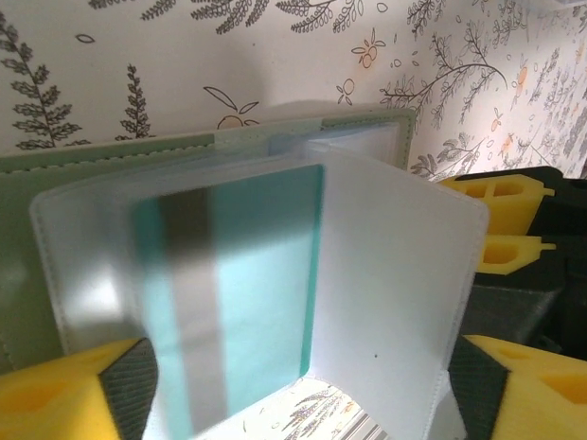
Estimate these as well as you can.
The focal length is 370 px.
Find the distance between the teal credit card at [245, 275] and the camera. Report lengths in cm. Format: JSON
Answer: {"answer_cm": 10.6}
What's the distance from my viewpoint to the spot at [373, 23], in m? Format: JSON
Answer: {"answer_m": 0.131}
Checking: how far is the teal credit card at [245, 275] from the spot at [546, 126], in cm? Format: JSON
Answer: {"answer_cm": 34.7}
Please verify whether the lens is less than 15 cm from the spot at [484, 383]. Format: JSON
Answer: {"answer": true}
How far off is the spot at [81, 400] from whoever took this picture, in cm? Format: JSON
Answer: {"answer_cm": 6.6}
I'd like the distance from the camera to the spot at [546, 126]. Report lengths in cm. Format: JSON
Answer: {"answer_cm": 33.1}
